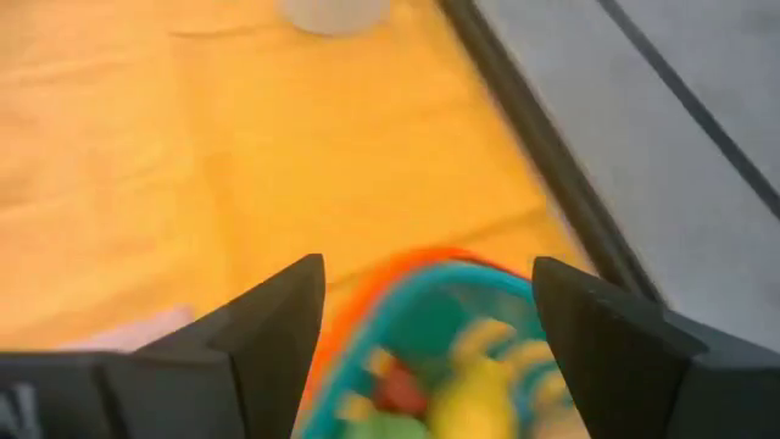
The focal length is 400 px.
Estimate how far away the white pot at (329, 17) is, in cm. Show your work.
Real size ≈ 7.8 cm
Edges: (287, 17), (380, 17)
Size in pixels = 380 - 287 = 93 px
Distance = focal length * real size / size in pixels = 400 * 7.8 / 93 = 33.5 cm
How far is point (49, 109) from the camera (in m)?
0.28
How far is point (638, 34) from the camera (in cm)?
154.5
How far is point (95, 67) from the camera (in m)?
0.30
